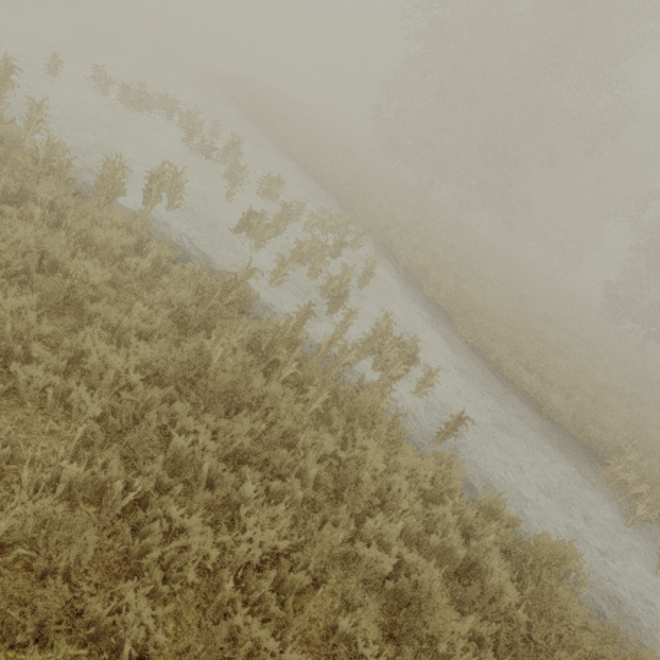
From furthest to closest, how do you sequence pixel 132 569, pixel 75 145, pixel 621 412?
pixel 621 412, pixel 75 145, pixel 132 569

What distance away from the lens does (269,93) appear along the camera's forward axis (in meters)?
30.2

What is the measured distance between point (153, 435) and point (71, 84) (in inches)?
491

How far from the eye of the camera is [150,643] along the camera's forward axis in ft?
10.4

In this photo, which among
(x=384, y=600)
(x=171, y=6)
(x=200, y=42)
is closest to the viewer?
(x=384, y=600)

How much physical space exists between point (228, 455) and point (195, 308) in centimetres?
208

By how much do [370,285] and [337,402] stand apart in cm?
603

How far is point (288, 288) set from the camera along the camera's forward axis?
9459 millimetres

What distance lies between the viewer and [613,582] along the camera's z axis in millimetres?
7521

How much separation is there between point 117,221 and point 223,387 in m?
3.47

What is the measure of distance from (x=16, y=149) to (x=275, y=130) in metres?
16.5

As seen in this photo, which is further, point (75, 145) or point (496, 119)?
point (496, 119)

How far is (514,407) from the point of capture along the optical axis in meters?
11.0

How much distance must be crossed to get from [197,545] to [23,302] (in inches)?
108

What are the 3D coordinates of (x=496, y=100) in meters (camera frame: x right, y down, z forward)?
(9.82, -13.64, 26.09)

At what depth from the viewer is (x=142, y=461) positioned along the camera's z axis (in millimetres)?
4214

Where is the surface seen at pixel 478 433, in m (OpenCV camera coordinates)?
(2.86, 1.95, 9.03)

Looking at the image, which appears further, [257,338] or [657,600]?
[657,600]

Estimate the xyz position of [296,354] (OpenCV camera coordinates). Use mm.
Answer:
(-414, 280, 5853)

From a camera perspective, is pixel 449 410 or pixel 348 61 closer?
pixel 449 410

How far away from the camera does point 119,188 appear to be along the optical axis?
736cm

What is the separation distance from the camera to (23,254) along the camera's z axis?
5288mm
